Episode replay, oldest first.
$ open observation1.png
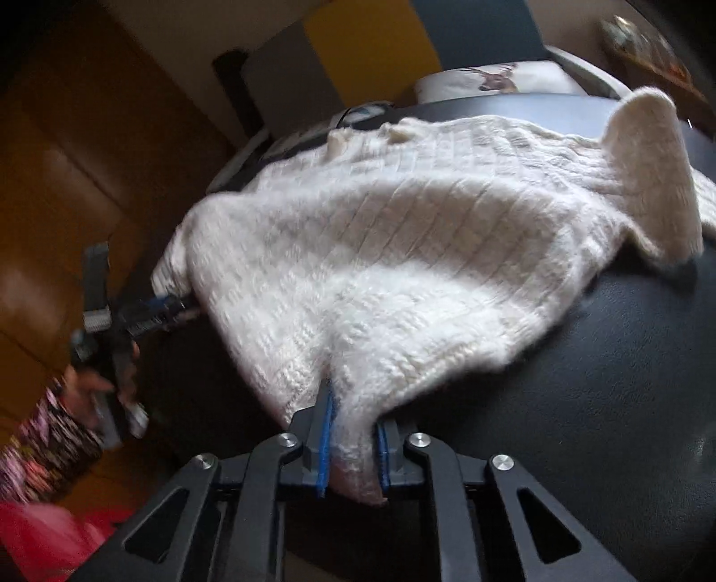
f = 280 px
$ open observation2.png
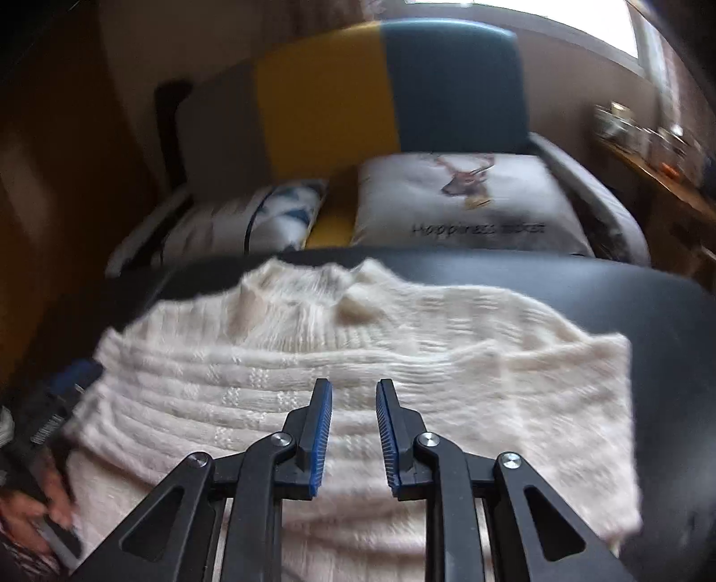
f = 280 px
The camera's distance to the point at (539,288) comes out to 206 millimeters.
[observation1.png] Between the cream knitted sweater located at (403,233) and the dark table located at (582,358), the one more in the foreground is the dark table.
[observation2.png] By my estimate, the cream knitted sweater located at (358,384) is 171 millimeters from the camera.
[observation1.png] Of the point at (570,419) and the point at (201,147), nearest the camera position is the point at (570,419).
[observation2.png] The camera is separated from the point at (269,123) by 617 millimeters.
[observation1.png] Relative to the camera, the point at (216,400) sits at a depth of 230 millimeters.
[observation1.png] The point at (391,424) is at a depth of 87 millimeters.
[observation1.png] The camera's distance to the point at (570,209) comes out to 118 millimeters.
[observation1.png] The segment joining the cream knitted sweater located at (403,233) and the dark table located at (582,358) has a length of 140 millimeters.
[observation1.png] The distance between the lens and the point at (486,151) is 196 millimeters.
